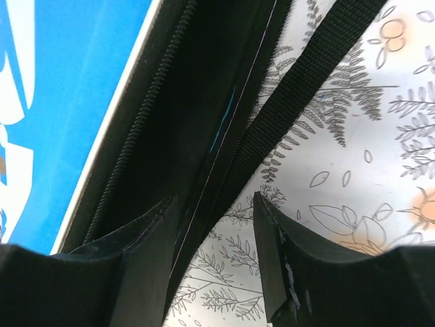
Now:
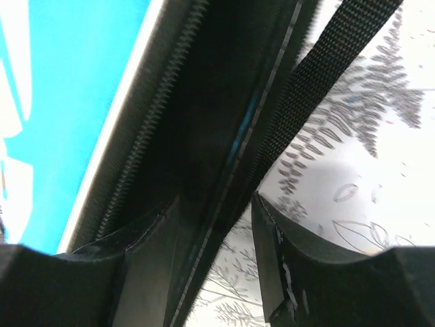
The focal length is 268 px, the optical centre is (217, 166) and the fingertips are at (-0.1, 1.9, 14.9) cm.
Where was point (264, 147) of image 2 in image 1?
[248, 140]
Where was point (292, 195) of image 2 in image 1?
[273, 182]
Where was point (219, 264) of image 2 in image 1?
[206, 252]
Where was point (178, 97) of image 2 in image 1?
[166, 92]
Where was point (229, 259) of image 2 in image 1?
[216, 247]
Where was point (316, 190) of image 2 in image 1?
[294, 178]
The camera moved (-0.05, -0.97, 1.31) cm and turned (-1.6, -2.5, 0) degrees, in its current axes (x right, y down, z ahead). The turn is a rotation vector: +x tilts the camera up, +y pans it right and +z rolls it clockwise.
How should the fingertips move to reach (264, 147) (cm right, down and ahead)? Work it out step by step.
Same point in image 1: (248, 140)
Lens distortion: small
With the camera's turn undone = (248, 140) rotated by (1.6, 2.5, 0) degrees = (260, 132)
Parallax in y = 132 - 147 = -15 px
Pixels from centre = 132 - 166 = -34 px
Depth = (focal length · move down - pixels from centre · move ahead) / parallax = (268 · (-0.97) - (-34) · 1.31) / (-15) = (-259.96 - (-44.54)) / (-15) = -215.42 / (-15) = 14.4 cm
Right of the camera = (x - centre x) · depth / focal length = (264 - 217) · 14.4 / 268 = 2.5 cm
Down from the camera = (y - centre y) · depth / focal length = (147 - 166) · 14.4 / 268 = -1.0 cm
From the fingertips = (right, down, depth) - fingertips = (2.5, -1.0, 14.4) - (-0.1, 1.9, 14.9) = (2.6, -2.9, -0.5) cm
Would the fingertips close on that exact spot? no
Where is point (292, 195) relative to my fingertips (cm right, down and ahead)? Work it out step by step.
Same point in image 1: (273, 182)
Lens distortion: small
With the camera's turn undone = (273, 182) rotated by (1.6, 2.5, 0) degrees = (285, 175)
Parallax in y = 175 - 195 = -20 px
Pixels from centre = 175 - 166 = 9 px
Depth = (focal length · move down - pixels from centre · move ahead) / parallax = (268 · (-0.97) - 9 · 1.31) / (-20) = (-259.96 - 11.79) / (-20) = -271.75 / (-20) = 13.6 cm
Right of the camera = (x - centre x) · depth / focal length = (292 - 217) · 13.6 / 268 = 3.8 cm
Down from the camera = (y - centre y) · depth / focal length = (195 - 166) · 13.6 / 268 = 1.5 cm
From the fingertips = (right, down, depth) - fingertips = (3.8, 1.5, 13.6) - (-0.1, 1.9, 14.9) = (3.9, -0.4, -1.3) cm
Would the fingertips close on that exact spot? maybe
